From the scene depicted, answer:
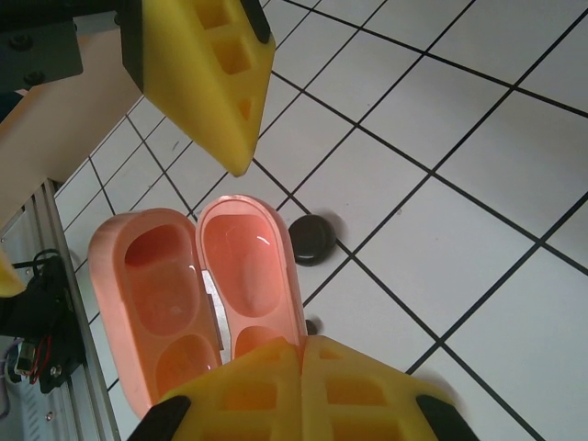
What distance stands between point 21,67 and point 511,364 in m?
0.297

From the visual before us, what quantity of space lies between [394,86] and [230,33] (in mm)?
315

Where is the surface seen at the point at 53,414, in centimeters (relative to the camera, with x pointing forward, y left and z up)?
(42.6, 28.5, -22.6)

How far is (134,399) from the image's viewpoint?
9.1 centimetres

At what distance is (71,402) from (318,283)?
33.6 centimetres

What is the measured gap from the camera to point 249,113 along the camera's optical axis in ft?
0.326

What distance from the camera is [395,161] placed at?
337mm

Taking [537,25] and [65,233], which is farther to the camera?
[65,233]

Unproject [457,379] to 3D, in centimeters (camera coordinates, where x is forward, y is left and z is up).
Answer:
(24.7, -11.3, -10.7)

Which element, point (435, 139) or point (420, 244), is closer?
point (420, 244)

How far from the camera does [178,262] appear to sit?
9.6 cm

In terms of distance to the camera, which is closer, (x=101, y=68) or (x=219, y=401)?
(x=219, y=401)

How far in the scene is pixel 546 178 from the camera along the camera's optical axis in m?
0.269

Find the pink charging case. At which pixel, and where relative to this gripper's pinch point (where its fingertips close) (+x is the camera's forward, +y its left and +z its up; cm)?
(244, 271), offset (-0.5, 1.4, 2.3)

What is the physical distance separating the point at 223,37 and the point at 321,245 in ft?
0.782

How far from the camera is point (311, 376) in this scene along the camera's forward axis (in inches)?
2.75

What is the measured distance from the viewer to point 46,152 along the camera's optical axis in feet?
2.157

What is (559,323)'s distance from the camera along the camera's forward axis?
23.2cm
